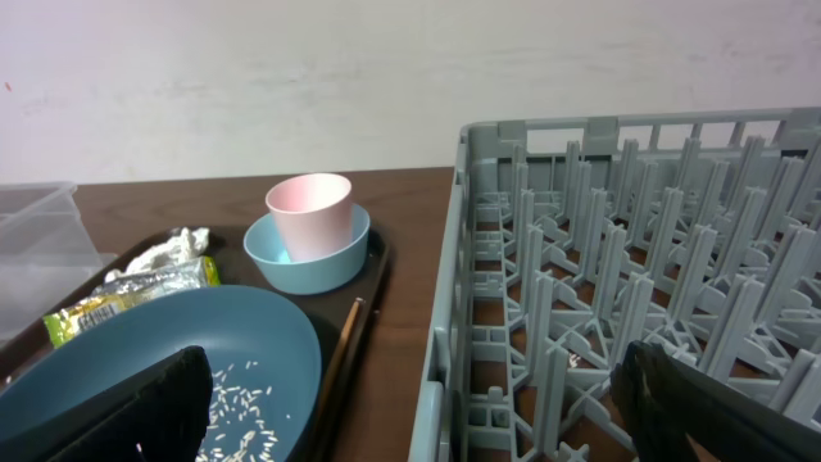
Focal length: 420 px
the light blue bowl at (x=314, y=276) left-right relation to gripper: Left
approach-axis distance from fingertips to the light blue bowl at (x=314, y=276): 23.9 cm
